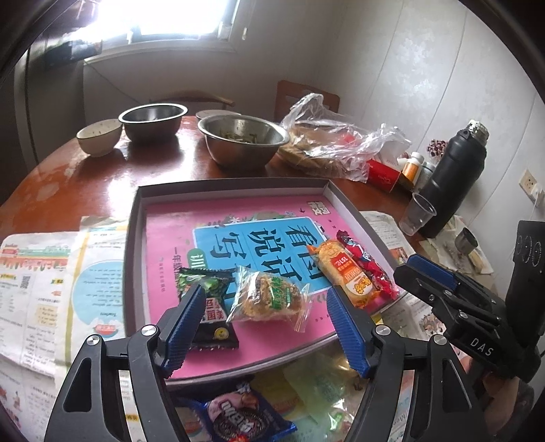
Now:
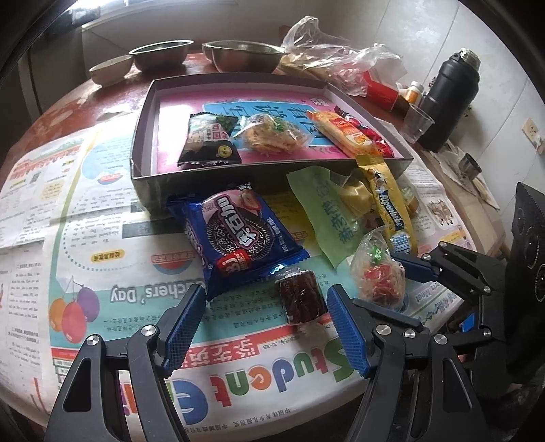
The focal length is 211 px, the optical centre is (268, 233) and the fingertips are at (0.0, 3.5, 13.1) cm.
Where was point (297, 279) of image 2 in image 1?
out of view
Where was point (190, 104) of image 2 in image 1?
[179, 222]
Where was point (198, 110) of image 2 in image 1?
[188, 239]
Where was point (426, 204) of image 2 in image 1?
[418, 322]
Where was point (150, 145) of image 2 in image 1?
[140, 291]
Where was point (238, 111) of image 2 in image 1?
[232, 244]
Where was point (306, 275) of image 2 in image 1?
out of view
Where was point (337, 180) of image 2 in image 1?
[330, 356]
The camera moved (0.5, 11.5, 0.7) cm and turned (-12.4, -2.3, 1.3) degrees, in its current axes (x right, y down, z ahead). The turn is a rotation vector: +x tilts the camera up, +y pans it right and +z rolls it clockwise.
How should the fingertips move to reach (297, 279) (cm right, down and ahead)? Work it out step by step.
Match in image 1: out of view, so can't triangulate
Estimated depth ≈ 12.4 cm
Right of the camera = (x - centre x) * depth / focal length = (297 - 268) * 12.4 / 211 = 1.7 cm
Down from the camera = (y - centre y) * depth / focal length = (279 - 233) * 12.4 / 211 = 2.7 cm
Offset = (right, down, depth) - fingertips = (1.7, 2.7, 12.4) - (0.0, 3.5, 13.1) = (1.7, -0.8, -0.7) cm
Between the fingers? yes
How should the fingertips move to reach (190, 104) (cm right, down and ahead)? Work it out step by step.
Match in image 1: (179, 222)
Lens distortion: too large to triangulate
Estimated depth ≈ 22.8 cm
Right of the camera ≈ -10.3 cm
Down from the camera ≈ -17.2 cm
Offset = (right, down, depth) - fingertips = (-10.3, -17.2, 22.8) - (0.0, 3.5, 13.1) = (-10.3, -20.7, 9.7) cm
Between the fingers? no
